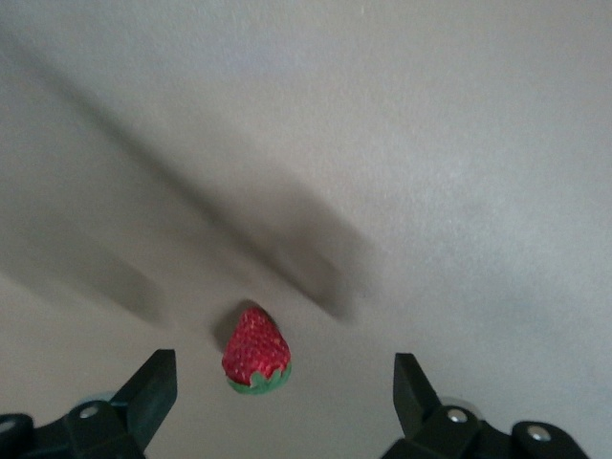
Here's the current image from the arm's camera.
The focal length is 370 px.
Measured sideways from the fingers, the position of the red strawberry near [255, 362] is 0.012 m left.
